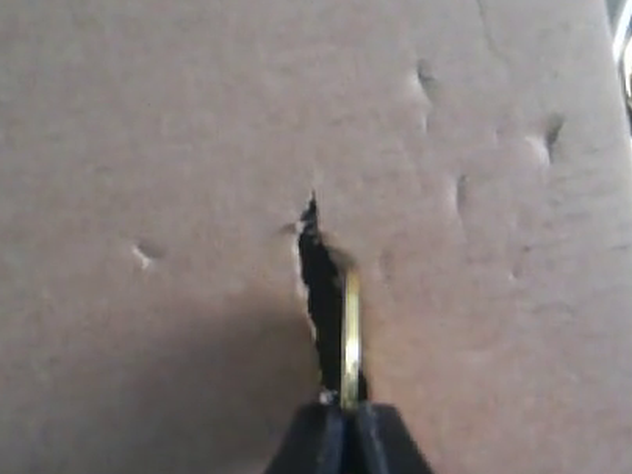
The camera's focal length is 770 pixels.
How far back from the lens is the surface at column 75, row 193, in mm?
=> 144 millimetres
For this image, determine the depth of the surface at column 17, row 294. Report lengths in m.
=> 0.143 metres
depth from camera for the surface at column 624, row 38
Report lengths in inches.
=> 9.7 inches
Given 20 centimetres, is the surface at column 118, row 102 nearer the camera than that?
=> yes
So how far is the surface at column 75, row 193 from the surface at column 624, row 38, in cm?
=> 18.4 centimetres
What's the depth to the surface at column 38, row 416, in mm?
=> 144 millimetres
